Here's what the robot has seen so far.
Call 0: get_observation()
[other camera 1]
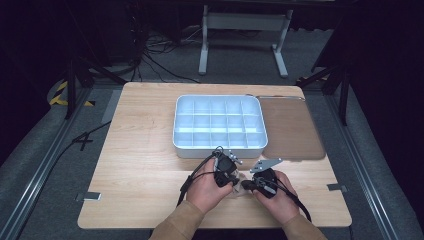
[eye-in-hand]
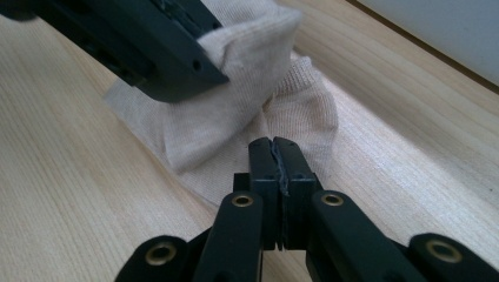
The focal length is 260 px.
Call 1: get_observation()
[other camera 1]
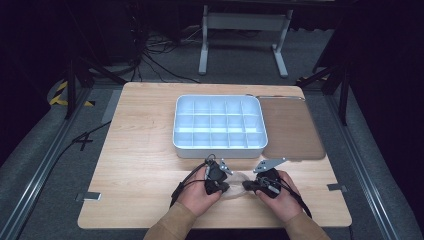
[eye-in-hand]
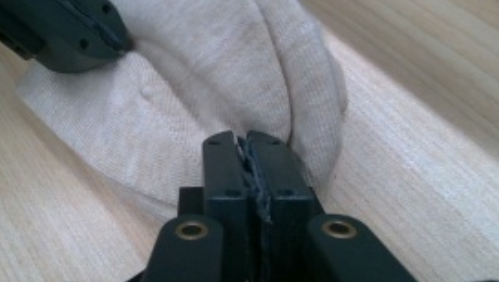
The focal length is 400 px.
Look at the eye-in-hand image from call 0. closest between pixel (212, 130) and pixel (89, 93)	Pixel (212, 130)
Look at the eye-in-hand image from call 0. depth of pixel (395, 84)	123 millimeters
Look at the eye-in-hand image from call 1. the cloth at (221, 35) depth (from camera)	97 millimeters
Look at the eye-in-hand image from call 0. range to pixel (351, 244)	46 millimeters
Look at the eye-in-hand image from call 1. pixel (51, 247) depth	116 millimeters
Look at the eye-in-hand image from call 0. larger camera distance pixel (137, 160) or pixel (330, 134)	Pixel (137, 160)
